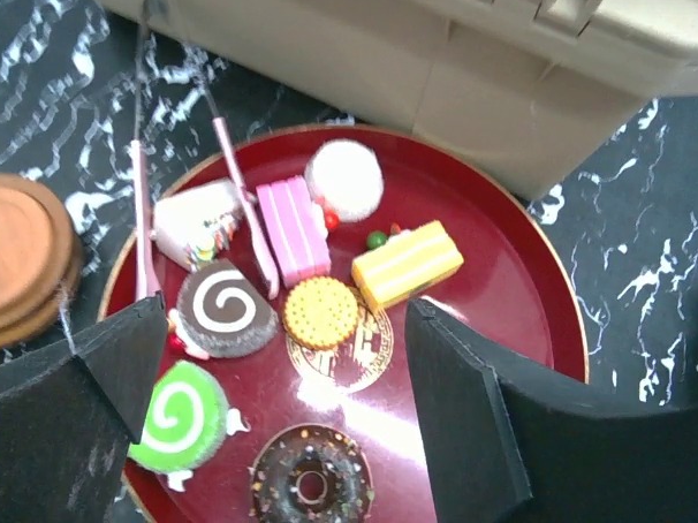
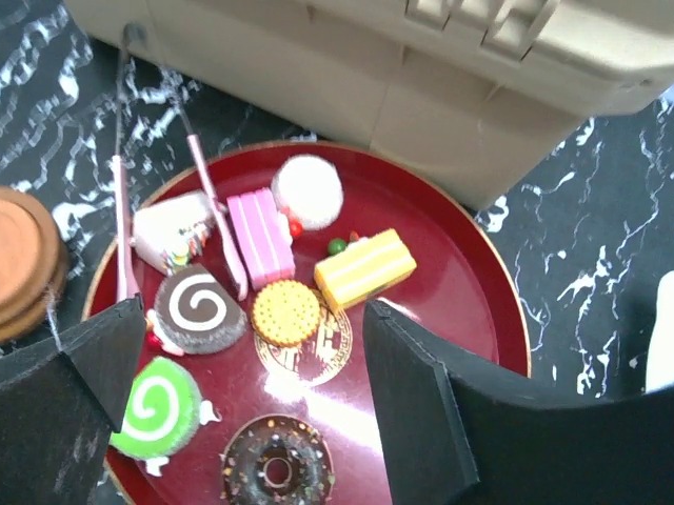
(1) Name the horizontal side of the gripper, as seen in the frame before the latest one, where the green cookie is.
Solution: Left.
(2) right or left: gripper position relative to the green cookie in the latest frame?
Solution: Right.
